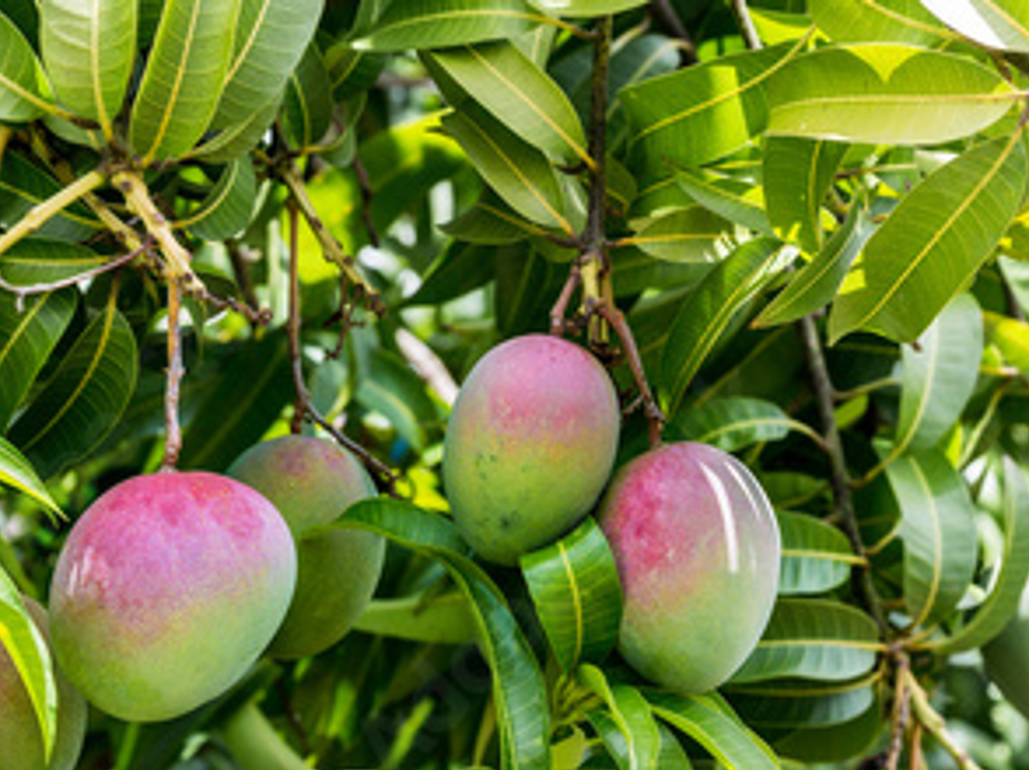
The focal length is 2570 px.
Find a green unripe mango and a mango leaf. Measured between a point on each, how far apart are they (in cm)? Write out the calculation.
Green unripe mango: at (530, 446), depth ≈ 113.2 cm
Mango leaf: at (495, 638), depth ≈ 116.0 cm
Difference across the image ≈ 8.7 cm
Depth difference = 116.0 - 113.2 = 2.8 cm
Straight-line distance = √(difference across the image² + depth difference²) = √(8.7² + 2.8²) = 9.1 cm
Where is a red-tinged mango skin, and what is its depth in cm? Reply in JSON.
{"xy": [691, 565], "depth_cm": 113.3}
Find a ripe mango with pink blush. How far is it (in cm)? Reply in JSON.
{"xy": [169, 593], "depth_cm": 106.1}
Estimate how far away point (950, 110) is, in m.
1.080
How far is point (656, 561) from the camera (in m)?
1.137
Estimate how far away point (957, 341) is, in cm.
137.2
